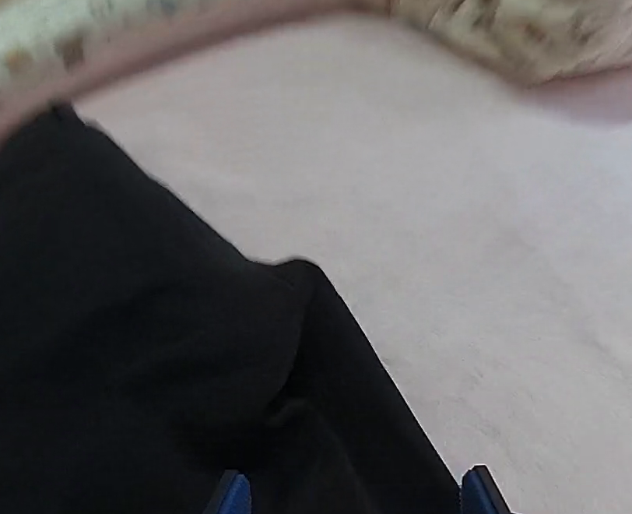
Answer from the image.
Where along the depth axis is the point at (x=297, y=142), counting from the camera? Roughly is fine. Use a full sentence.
The photo places the point at (x=297, y=142) at a depth of 356 millimetres.
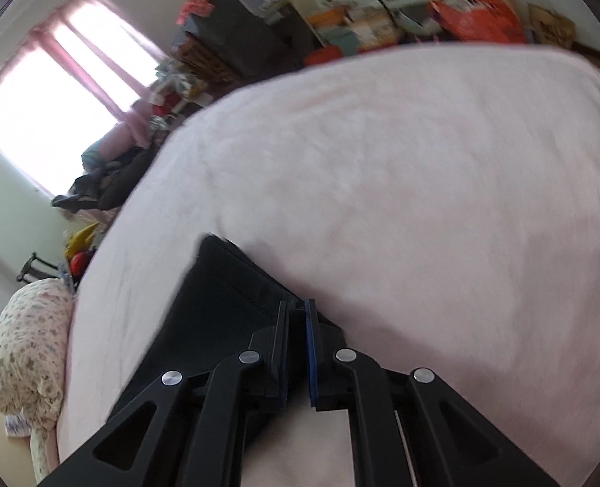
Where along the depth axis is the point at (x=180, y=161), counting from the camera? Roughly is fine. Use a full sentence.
The photo places the point at (x=180, y=161) at a depth of 432 millimetres.
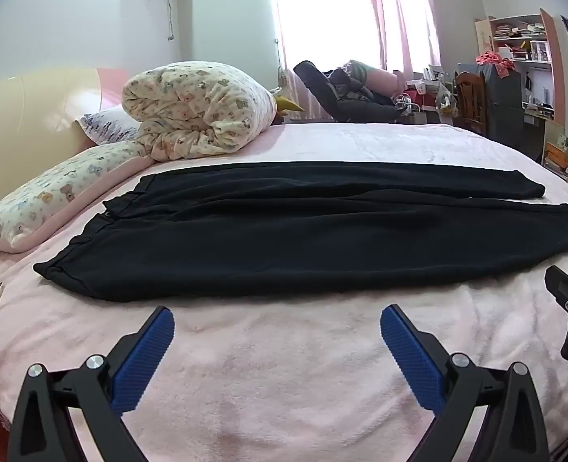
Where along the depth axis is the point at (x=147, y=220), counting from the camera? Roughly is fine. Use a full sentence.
The photo places the point at (x=147, y=220) at a depth of 308 millimetres.
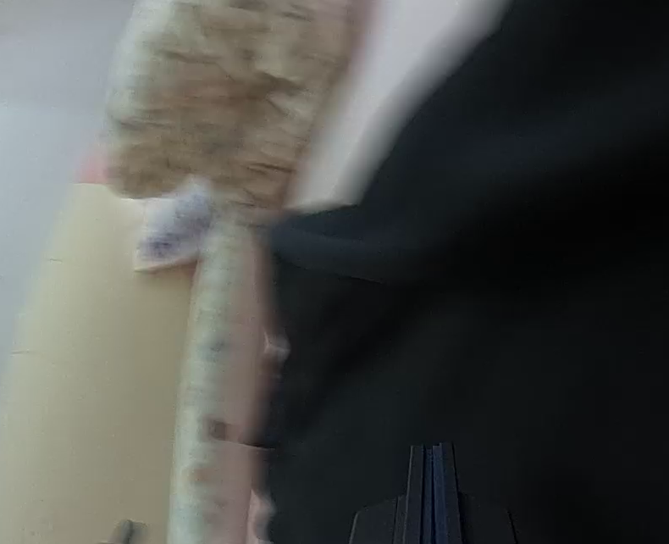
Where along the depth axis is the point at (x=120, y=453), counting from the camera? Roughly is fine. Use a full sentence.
The photo places the point at (x=120, y=453) at a depth of 923 millimetres.
